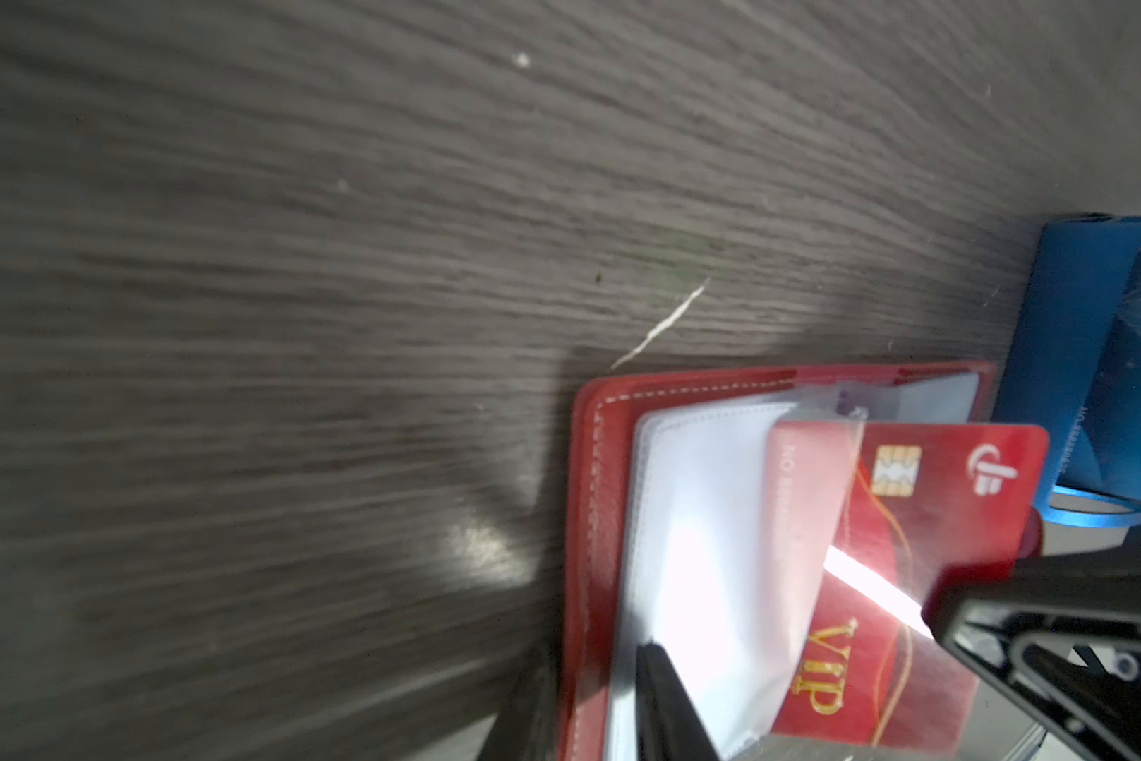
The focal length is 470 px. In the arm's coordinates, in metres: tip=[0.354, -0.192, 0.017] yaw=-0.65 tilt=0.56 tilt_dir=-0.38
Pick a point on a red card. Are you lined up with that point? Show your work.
Red card: pixel (924, 514)
Spot straight below the gripper: (580, 683)
Gap right in the picture ≈ 0.067 m
Gap up in the picture ≈ 0.028 m
Picture right, in the arm's axes = (cos(yaw), sin(yaw)) = (cos(-0.65), sin(-0.65)) = (0.796, -0.605)
Picture up, in the arm's axes = (-sin(yaw), cos(yaw)) = (0.605, 0.796)
Move = gap right × picture right + gap up × picture up = 0.067 × (0.796, -0.605) + 0.028 × (0.605, 0.796) = (0.070, -0.018) m
New position = tip + move = (0.354, -0.192) + (0.070, -0.018) = (0.424, -0.210) m
Distance to move = √(0.070² + (-0.018)²) = 0.072 m
Lined up (within 0.02 m)? 0.072 ≥ 0.02, so no
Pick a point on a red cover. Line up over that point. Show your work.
Red cover: pixel (586, 550)
Spot straight below the gripper: (580, 683)
Gap right in the picture ≈ 0.002 m
Gap up in the picture ≈ 0.028 m
Picture right, in the arm's axes = (cos(yaw), sin(yaw)) = (cos(-0.65), sin(-0.65)) = (0.796, -0.605)
Picture up, in the arm's axes = (-sin(yaw), cos(yaw)) = (0.605, 0.796)
Move = gap right × picture right + gap up × picture up = 0.002 × (0.796, -0.605) + 0.028 × (0.605, 0.796) = (0.019, 0.021) m
New position = tip + move = (0.354, -0.192) + (0.019, 0.021) = (0.373, -0.171) m
Distance to move = √(0.019² + 0.021²) = 0.028 m
Lined up already (within 0.02 m)? 0.028 ≥ 0.02, so no
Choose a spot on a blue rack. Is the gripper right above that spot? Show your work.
Blue rack: pixel (1063, 330)
Spot straight below the gripper: (580, 683)
Gap right in the picture ≈ 0.194 m
Gap up in the picture ≈ 0.050 m
Picture right, in the arm's axes = (cos(yaw), sin(yaw)) = (cos(-0.65), sin(-0.65)) = (0.796, -0.605)
Picture up, in the arm's axes = (-sin(yaw), cos(yaw)) = (0.605, 0.796)
Move = gap right × picture right + gap up × picture up = 0.194 × (0.796, -0.605) + 0.050 × (0.605, 0.796) = (0.185, -0.078) m
New position = tip + move = (0.354, -0.192) + (0.185, -0.078) = (0.539, -0.270) m
Distance to move = √(0.185² + (-0.078)²) = 0.201 m
Lined up (within 0.02 m)? 0.201 ≥ 0.02, so no
